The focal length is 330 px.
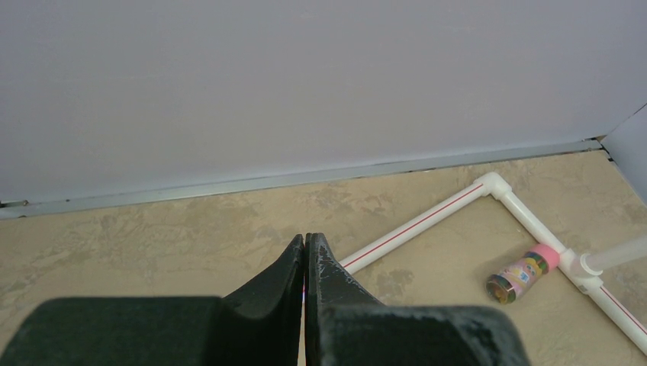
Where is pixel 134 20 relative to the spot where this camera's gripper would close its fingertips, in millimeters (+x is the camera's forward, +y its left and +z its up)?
(167, 181, 186)

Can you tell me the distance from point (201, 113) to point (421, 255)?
0.39m

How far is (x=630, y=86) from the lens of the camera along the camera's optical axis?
1.930ft

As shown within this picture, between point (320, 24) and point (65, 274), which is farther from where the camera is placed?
point (65, 274)

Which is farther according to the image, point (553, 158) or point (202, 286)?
point (553, 158)

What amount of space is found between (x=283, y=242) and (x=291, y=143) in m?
0.15

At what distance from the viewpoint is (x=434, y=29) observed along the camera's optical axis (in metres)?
0.40

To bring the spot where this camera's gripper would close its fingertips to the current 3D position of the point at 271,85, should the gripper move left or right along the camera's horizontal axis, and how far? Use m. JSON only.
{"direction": "left", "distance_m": 0.064}

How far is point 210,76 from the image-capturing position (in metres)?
0.39

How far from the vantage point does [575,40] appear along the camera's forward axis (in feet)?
1.52

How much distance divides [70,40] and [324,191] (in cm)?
37.8

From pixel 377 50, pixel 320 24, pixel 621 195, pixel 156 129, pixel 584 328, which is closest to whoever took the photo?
pixel 320 24

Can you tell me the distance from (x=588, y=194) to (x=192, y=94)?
27.96 inches

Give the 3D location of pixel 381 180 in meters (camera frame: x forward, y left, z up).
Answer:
(0.585, -0.094, 0.010)

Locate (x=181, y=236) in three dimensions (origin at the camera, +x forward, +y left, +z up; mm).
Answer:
(493, 223, -76)

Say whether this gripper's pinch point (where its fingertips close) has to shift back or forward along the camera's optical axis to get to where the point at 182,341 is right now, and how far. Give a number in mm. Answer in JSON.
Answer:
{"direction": "back", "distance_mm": 118}

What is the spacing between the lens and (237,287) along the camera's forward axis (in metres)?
0.46

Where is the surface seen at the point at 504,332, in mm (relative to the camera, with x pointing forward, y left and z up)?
(32, -17, -14)

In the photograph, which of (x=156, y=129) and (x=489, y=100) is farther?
(x=489, y=100)

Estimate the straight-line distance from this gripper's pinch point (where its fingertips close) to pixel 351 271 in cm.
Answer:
34.4

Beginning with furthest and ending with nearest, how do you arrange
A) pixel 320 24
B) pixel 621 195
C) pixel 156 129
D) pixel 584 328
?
pixel 621 195 > pixel 584 328 > pixel 156 129 > pixel 320 24

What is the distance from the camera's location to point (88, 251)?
18.41 inches

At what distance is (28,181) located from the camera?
18.50 inches

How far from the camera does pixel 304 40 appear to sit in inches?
14.63

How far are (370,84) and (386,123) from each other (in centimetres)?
9.2

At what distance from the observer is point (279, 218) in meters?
0.53
